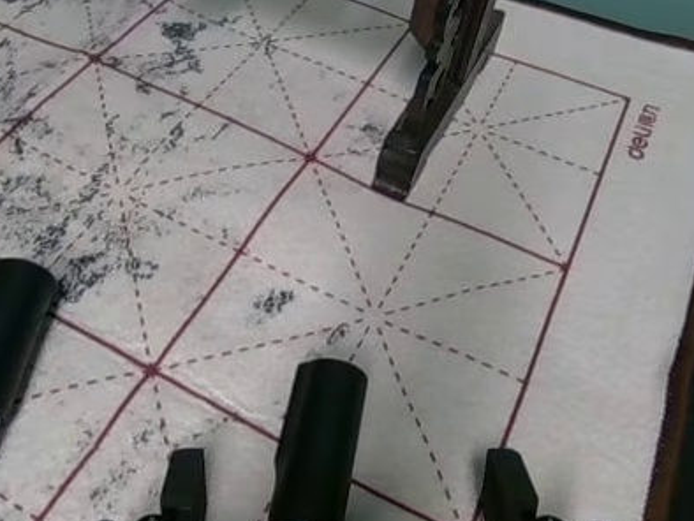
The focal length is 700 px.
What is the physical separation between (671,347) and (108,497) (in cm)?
16.9

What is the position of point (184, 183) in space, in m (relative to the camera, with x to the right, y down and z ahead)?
(-0.056, -0.026, 0.236)

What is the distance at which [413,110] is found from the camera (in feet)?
0.75

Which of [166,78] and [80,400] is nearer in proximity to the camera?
[80,400]

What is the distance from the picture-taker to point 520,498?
148mm

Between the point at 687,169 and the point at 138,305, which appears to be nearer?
the point at 138,305

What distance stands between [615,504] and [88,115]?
213 millimetres

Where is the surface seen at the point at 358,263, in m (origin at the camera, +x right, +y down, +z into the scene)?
(0.003, 0.001, 0.224)

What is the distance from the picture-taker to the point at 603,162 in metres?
0.26

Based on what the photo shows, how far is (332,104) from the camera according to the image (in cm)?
26.7

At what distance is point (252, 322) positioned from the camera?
20.8cm

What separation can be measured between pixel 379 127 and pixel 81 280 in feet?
0.40

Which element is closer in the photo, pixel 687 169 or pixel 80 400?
pixel 80 400

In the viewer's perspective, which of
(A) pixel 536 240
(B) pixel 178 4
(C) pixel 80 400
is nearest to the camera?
(C) pixel 80 400

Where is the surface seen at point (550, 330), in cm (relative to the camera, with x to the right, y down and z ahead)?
(6.2, 2.1, 21.6)

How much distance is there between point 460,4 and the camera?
0.21 meters

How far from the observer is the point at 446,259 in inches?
9.00

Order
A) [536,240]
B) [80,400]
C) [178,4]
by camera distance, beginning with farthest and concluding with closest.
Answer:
[178,4] → [536,240] → [80,400]

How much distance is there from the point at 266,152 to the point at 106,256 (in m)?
0.07

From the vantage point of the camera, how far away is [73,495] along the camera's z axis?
6.87 inches

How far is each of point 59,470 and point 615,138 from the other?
22.5cm

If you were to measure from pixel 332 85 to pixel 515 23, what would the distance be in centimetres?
9.5

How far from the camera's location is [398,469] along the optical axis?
187mm
